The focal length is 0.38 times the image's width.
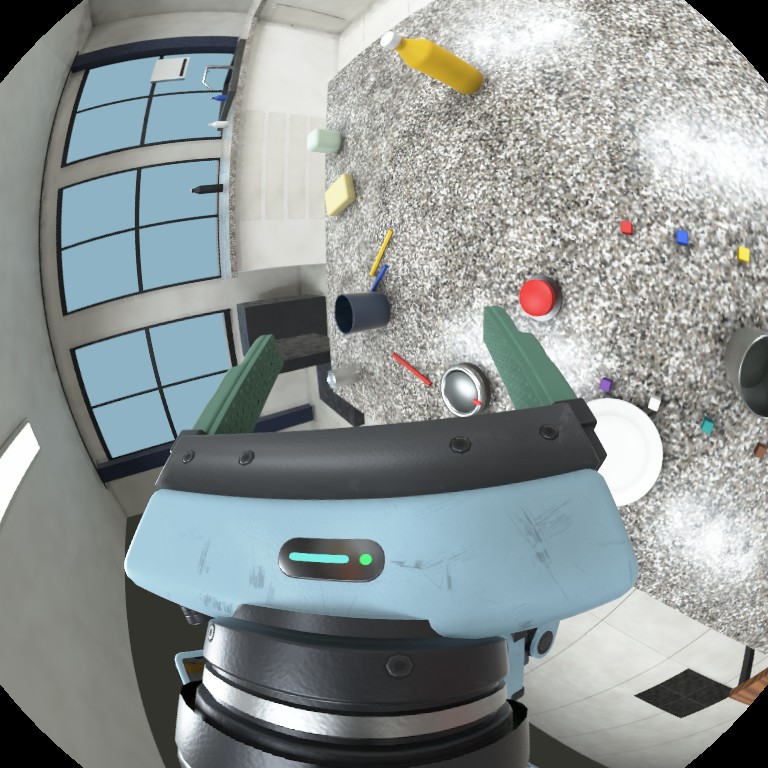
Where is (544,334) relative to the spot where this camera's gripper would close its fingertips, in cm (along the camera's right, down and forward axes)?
(25.6, -5.2, 26.0)

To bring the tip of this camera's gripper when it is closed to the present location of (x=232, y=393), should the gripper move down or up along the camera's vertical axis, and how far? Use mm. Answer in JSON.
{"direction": "down", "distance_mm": 30}

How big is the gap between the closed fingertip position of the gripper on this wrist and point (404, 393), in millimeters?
606

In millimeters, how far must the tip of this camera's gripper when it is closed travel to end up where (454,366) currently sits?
425

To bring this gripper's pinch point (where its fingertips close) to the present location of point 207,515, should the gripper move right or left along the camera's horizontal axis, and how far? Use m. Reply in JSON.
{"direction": "left", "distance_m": 0.035}

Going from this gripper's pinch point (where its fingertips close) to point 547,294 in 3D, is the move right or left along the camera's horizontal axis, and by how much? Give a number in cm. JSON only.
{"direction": "right", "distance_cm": 23.8}

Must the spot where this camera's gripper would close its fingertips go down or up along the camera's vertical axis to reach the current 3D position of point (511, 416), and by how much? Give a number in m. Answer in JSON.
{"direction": "down", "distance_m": 0.033}

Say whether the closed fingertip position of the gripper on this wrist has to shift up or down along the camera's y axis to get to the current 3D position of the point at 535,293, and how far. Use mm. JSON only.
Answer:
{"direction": "up", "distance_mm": 107}

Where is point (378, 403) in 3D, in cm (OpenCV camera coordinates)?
(-1.6, 5.8, 86.9)

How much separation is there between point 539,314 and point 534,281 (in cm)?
4.9

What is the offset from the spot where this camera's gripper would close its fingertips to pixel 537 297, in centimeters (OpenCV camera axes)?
(22.8, -10.1, 22.6)

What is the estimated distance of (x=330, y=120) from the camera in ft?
2.30

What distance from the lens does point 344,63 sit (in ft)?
4.98

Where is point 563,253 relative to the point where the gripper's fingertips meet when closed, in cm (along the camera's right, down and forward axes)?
(26.7, -16.6, 19.5)

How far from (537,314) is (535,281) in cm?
4.9

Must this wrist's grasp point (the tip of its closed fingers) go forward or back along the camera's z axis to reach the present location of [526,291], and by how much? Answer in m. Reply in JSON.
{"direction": "forward", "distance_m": 0.238}

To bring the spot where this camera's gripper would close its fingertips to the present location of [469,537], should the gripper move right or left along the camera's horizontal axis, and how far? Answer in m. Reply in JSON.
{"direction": "right", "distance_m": 0.018}

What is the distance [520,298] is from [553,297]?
0.175 ft

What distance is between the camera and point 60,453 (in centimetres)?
144.5

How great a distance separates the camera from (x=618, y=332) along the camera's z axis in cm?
31.0
